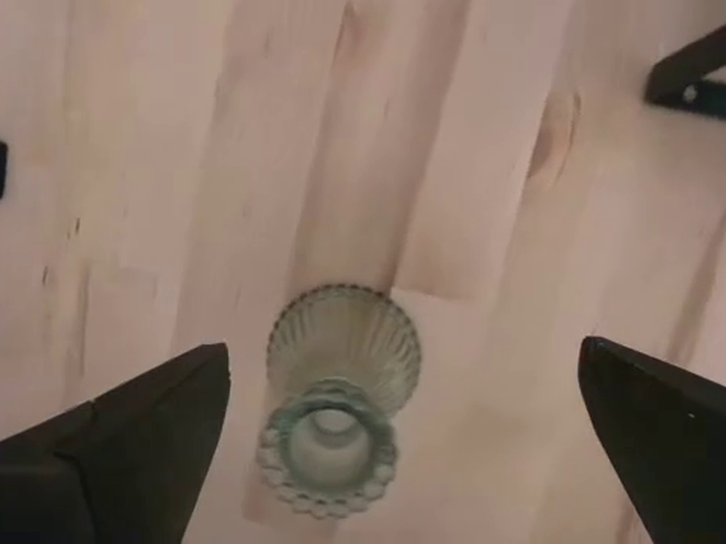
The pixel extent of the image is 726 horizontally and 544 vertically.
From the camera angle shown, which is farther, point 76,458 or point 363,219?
point 363,219

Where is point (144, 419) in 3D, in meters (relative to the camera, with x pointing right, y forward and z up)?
(-0.031, 0.070, -0.021)

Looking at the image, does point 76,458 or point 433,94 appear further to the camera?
point 433,94

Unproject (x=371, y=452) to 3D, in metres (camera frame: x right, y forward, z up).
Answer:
(0.002, 0.139, -0.052)

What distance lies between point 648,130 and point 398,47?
0.113 m

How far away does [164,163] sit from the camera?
0.218 m

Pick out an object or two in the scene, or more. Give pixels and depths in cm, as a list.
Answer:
- greenish holder (335, 396): 13.6 cm

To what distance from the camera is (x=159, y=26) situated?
210mm

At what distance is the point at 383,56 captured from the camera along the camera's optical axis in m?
0.209

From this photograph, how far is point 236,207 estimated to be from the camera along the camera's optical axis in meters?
0.220

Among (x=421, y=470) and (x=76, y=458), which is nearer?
(x=76, y=458)

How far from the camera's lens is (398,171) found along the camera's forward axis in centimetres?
21.5

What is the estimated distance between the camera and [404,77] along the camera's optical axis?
0.210 m

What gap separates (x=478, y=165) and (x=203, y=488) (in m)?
0.201

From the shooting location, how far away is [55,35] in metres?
0.210

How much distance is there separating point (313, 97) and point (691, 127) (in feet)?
0.538

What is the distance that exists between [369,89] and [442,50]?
0.035 metres

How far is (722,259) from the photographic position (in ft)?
0.714
